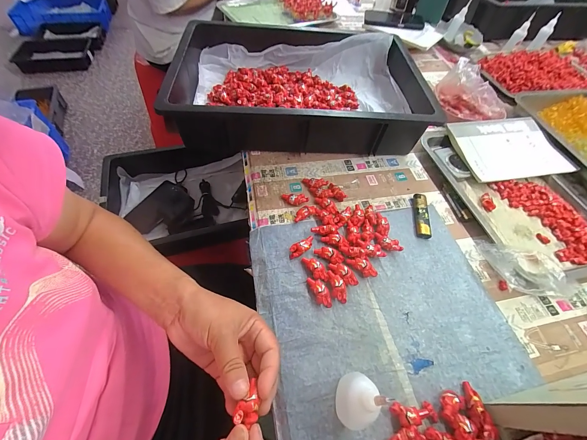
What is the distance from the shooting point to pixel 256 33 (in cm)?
60.0

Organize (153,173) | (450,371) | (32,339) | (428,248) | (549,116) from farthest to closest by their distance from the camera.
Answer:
(153,173), (549,116), (428,248), (450,371), (32,339)

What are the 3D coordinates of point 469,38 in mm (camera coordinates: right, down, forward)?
(503, -517, 749)

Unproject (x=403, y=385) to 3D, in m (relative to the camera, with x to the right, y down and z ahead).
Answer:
(0.120, 0.180, 0.285)

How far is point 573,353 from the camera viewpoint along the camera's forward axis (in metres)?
0.32

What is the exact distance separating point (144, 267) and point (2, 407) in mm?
147

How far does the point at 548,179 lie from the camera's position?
0.49 metres

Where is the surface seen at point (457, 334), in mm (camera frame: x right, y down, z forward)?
(199, 139, 320)

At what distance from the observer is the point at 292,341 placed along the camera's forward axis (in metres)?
0.30

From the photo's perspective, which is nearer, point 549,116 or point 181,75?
point 181,75

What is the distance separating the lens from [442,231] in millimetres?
406

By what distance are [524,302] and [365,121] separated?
1.107 feet

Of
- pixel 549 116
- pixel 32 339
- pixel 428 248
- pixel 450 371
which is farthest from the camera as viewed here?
pixel 549 116

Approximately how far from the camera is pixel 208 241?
0.63m

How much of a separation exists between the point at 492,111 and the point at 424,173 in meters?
0.20

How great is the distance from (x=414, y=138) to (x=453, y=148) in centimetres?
10.0

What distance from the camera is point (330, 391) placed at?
0.28 m

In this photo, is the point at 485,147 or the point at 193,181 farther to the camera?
the point at 193,181

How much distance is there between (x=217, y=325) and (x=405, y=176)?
393 mm

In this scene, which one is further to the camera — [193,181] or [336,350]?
[193,181]

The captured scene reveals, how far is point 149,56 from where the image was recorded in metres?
1.07

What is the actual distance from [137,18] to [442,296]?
1.38 metres

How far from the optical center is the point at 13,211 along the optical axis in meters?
0.19
